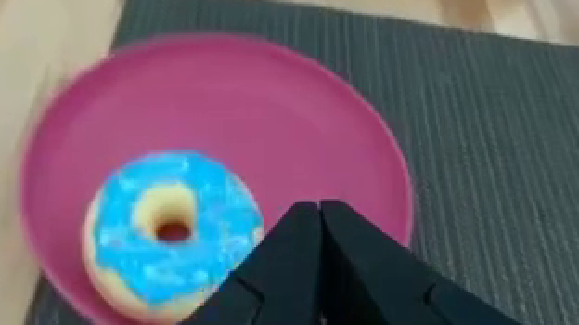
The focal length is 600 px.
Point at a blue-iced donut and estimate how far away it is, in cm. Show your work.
Pixel: (171, 192)
Endpoints: (103, 294), (225, 167)
Size in pixels = √((225 − 103)² + (294 − 167)²) = 176 px
Physical size ≈ 8.0 cm
Distance from the camera = focal length × physical size / size in pixels = 600 × 8.0 / 176 = 27.3 cm
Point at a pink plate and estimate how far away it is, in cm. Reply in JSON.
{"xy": [216, 93], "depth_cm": 36.0}
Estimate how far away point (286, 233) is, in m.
0.090
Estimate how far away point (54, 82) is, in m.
0.358
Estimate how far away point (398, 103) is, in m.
0.392
